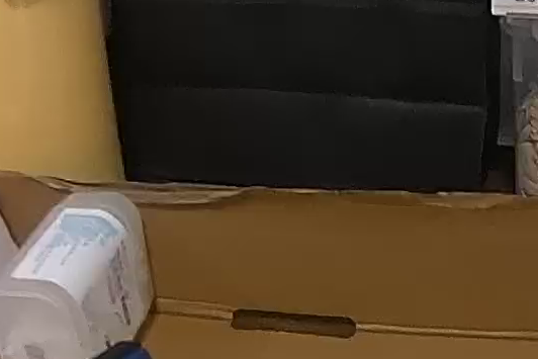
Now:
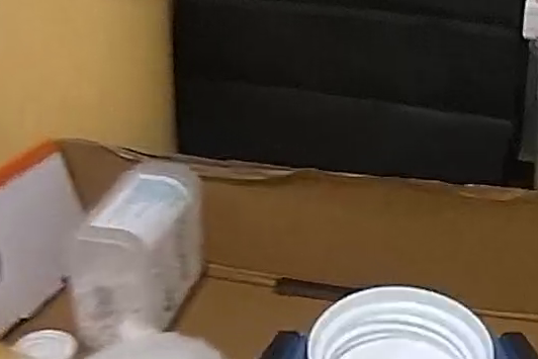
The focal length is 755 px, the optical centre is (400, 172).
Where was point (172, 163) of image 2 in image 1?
[105, 191]
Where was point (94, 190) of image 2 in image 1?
[24, 228]
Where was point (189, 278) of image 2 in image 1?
[134, 321]
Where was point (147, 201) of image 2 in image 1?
[74, 242]
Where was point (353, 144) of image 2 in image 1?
[314, 144]
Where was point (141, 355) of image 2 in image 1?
out of view
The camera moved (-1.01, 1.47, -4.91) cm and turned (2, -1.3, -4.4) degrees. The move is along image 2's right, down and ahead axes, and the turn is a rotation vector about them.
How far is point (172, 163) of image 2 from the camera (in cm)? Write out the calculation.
Same point in image 1: (105, 191)
Lens distortion: too large to triangulate
Depth ≈ 37.9 cm
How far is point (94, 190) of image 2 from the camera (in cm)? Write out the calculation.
Same point in image 1: (24, 228)
Lens distortion: too large to triangulate
Depth ≈ 39.5 cm
